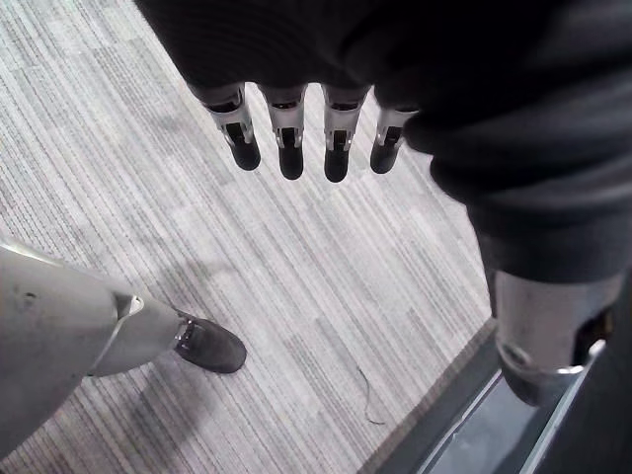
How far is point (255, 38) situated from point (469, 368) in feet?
2.229

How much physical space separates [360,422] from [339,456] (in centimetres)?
6.3

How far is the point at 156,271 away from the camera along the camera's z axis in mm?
488

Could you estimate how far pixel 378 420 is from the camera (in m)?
0.540

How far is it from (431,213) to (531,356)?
659 mm

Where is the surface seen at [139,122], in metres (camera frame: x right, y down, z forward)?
(-0.330, -0.217, 0.534)

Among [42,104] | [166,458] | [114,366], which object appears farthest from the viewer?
[42,104]

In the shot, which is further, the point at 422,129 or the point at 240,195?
the point at 240,195

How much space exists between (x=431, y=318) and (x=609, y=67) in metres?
0.637

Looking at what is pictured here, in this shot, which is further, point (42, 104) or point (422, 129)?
point (42, 104)

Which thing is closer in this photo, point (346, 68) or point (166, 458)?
point (346, 68)

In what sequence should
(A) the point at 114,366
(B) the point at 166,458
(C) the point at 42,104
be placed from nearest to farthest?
1. (A) the point at 114,366
2. (B) the point at 166,458
3. (C) the point at 42,104

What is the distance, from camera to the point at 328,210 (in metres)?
0.614

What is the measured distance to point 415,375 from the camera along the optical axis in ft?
1.916

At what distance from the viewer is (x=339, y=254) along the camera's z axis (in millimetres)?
598

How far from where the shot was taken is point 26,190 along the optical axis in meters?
0.458

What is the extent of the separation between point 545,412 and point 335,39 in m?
0.697

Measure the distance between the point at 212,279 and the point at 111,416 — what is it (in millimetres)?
231

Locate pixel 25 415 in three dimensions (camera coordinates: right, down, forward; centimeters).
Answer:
(-12.7, 7.1, 12.4)

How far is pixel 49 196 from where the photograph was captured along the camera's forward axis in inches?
18.34

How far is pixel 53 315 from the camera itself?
126 millimetres

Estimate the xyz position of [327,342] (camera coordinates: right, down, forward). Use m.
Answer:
(0.002, 0.175, 0.547)

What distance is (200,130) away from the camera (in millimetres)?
567
